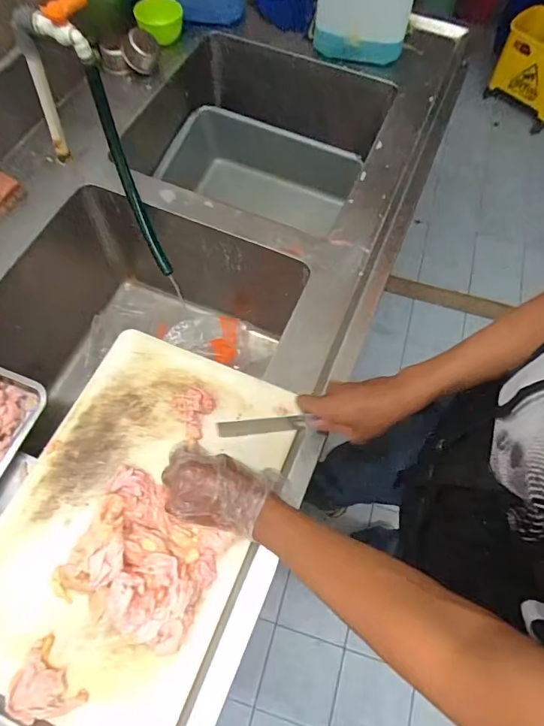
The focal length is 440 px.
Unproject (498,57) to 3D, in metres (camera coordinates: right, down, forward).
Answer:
(0.984, -1.326, 1.906)

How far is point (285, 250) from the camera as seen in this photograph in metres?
0.76

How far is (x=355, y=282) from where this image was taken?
0.72 m

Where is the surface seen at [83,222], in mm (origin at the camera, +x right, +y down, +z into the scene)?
(-373, -279, 870)

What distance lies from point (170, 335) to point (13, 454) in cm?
46.7

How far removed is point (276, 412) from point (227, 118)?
781 millimetres

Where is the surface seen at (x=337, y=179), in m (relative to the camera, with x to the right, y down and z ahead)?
(0.174, -0.485, 1.164)

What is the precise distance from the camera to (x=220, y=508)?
1.570 ft

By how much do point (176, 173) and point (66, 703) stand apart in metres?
1.10

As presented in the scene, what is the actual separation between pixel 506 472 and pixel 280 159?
39.04 inches

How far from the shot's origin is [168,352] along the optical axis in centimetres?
64.5

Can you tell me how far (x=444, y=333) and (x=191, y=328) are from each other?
101.0 centimetres

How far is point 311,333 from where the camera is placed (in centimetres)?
70.2

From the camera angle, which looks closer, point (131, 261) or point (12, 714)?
point (12, 714)

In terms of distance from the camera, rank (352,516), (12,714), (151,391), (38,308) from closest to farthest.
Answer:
(12,714) → (151,391) → (38,308) → (352,516)

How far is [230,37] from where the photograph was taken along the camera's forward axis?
39.76 inches

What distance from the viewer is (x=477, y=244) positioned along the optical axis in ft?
6.25

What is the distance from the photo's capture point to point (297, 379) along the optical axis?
660 millimetres

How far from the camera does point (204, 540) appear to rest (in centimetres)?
52.9

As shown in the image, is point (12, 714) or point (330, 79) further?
point (330, 79)

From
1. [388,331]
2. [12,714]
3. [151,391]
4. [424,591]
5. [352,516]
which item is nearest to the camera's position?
[424,591]

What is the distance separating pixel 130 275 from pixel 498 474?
89.9 centimetres

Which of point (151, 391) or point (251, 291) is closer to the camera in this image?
point (151, 391)
